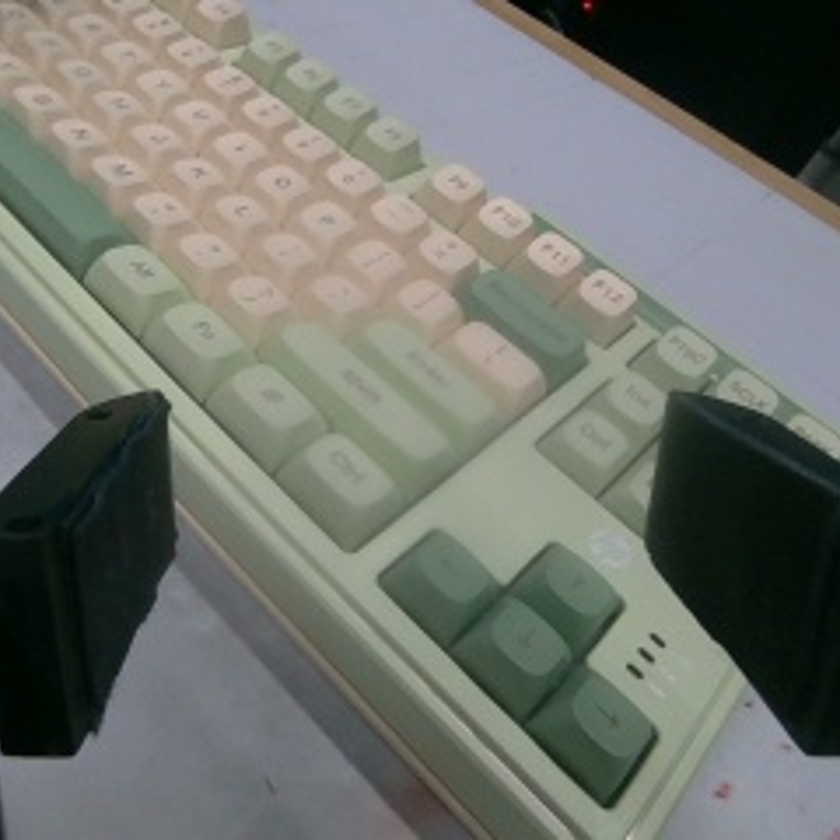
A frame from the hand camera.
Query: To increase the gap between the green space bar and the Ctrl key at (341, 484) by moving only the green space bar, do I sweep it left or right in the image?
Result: left
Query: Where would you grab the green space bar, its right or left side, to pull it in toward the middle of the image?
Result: right
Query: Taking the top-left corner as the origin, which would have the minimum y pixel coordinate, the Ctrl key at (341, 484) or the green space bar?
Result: the green space bar
